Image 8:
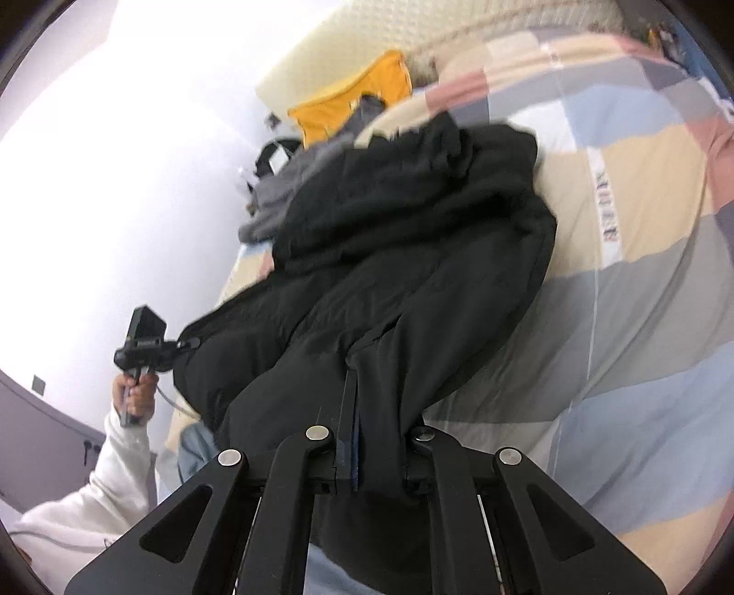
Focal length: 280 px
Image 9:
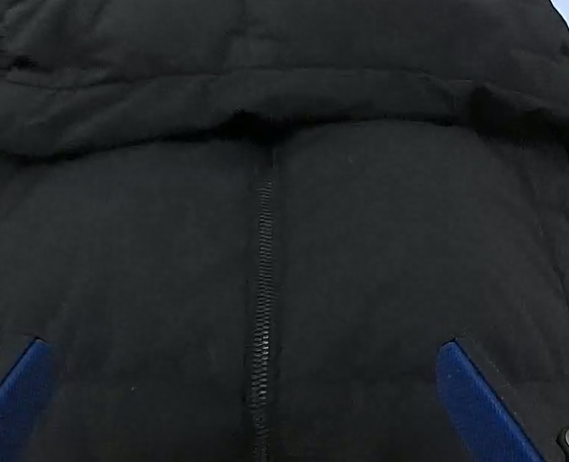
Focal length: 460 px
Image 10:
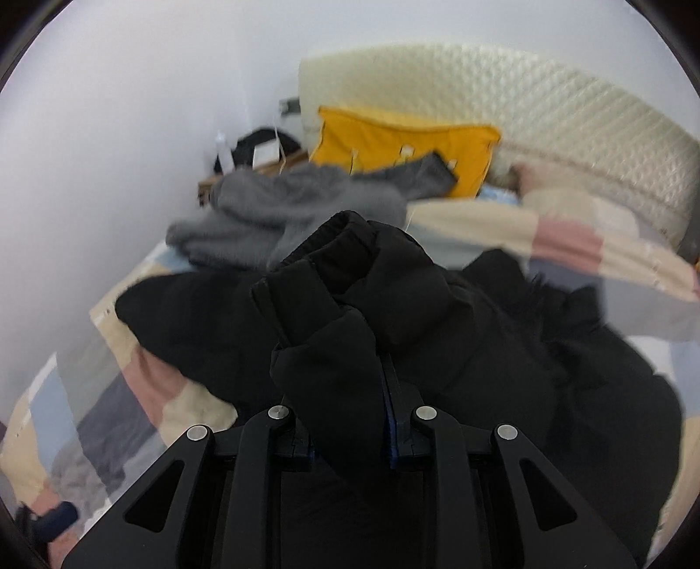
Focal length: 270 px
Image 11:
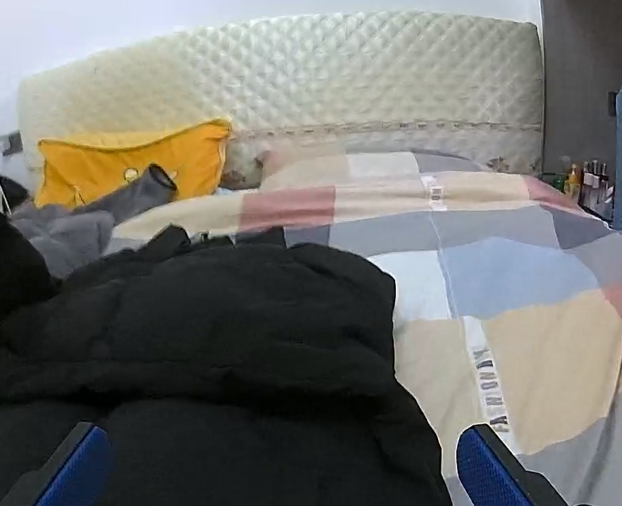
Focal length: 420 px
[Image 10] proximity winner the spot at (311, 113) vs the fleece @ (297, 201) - The fleece @ (297, 201)
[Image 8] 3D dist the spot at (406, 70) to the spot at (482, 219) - 96.0 centimeters
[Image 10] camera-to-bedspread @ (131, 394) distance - 29.5 centimeters
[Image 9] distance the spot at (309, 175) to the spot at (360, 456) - 13.7 centimeters
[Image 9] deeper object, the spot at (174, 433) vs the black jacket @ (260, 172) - The black jacket @ (260, 172)
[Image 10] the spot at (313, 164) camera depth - 69.9 centimeters
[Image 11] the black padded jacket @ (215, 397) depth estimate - 30.6 centimeters
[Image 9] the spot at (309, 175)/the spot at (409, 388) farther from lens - The spot at (309, 175)
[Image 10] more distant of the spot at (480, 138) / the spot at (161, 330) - The spot at (480, 138)
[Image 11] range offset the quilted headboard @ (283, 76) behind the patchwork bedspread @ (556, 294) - 60.8 centimeters
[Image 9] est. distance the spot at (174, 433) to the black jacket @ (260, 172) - 13.9 centimeters
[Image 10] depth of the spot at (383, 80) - 73.1 centimeters
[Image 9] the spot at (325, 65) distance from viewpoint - 23.9 centimeters
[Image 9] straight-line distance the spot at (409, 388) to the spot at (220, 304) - 8.1 centimeters
